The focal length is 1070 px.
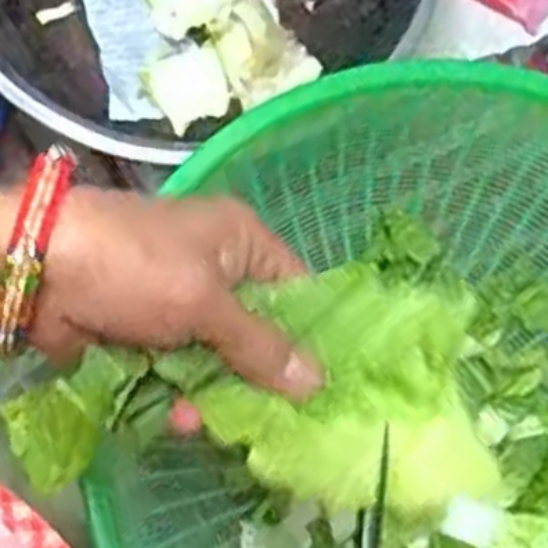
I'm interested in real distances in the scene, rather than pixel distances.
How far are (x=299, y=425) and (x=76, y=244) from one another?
9.6 centimetres

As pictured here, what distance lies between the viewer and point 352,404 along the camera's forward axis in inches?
13.94

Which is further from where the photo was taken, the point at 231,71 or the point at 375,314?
the point at 231,71

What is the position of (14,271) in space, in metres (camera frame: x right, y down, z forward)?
(-0.078, -0.001, 0.314)

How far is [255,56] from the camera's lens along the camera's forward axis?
2.107 ft

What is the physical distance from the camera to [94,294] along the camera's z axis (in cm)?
32.0

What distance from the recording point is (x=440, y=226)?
621 millimetres

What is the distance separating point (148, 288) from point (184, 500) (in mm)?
250

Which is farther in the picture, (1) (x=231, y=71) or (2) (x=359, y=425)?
(1) (x=231, y=71)

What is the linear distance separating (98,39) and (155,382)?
0.352m

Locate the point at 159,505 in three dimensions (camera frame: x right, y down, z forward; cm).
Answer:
(-5.7, 11.5, 53.2)

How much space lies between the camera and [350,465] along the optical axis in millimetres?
350

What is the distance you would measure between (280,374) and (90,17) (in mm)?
379

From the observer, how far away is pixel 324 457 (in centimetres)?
35.1

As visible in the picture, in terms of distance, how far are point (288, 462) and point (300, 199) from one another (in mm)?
284

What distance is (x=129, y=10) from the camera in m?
0.658

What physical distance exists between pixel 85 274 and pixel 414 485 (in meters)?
0.126

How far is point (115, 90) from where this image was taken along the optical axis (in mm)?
650

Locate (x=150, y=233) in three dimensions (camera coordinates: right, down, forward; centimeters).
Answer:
(-3.9, -1.3, 33.1)

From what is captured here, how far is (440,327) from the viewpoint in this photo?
0.354 meters
